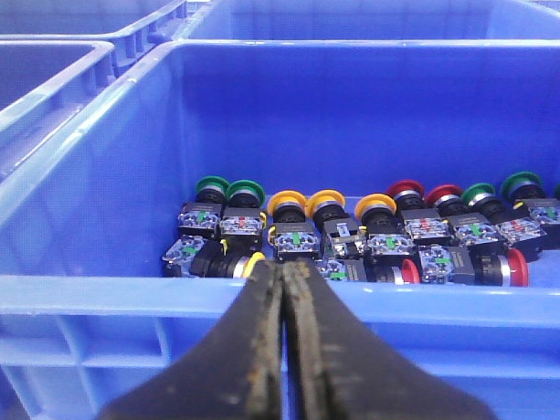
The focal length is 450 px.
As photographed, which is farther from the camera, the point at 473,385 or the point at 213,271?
the point at 213,271

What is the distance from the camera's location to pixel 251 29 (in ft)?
2.149

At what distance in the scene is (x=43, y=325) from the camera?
146 millimetres

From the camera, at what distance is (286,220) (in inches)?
15.33

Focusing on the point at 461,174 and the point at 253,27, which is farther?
the point at 253,27

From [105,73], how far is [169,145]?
0.278ft

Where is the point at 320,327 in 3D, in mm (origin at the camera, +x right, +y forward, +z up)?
(7, 81, -21)

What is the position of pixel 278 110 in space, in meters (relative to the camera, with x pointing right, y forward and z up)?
(-0.002, 0.413, 0.092)

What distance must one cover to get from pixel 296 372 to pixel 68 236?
162mm

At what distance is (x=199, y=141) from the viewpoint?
425 mm

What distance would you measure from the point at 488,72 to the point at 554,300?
31.0 cm

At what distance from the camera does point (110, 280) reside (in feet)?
0.461

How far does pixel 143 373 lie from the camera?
16.2cm

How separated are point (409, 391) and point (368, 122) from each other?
0.378 metres

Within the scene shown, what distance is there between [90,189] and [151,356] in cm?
11.7

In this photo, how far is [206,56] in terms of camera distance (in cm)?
38.7

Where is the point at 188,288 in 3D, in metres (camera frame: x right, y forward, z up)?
(-0.028, 0.139, -0.024)

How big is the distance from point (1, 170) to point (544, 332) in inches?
10.37

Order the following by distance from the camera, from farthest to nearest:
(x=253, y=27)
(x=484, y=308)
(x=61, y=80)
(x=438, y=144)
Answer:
(x=253, y=27) → (x=438, y=144) → (x=61, y=80) → (x=484, y=308)

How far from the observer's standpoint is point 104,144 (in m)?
0.253

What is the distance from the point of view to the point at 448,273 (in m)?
0.342

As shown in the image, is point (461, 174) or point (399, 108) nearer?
point (399, 108)

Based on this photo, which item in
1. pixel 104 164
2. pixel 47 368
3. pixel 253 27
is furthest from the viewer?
pixel 253 27
